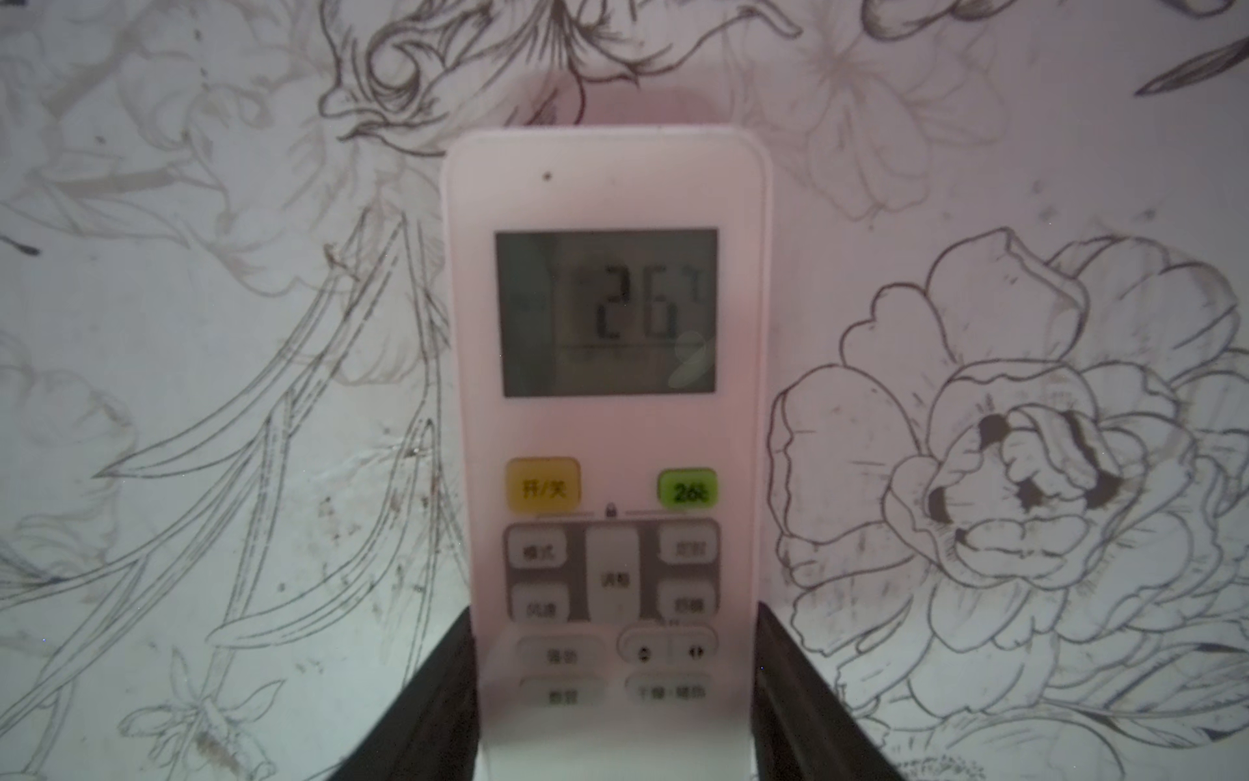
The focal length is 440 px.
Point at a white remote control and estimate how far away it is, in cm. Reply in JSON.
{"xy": [609, 226], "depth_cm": 7.2}
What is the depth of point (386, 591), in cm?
10.6
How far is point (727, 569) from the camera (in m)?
0.081
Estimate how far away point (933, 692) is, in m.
0.107
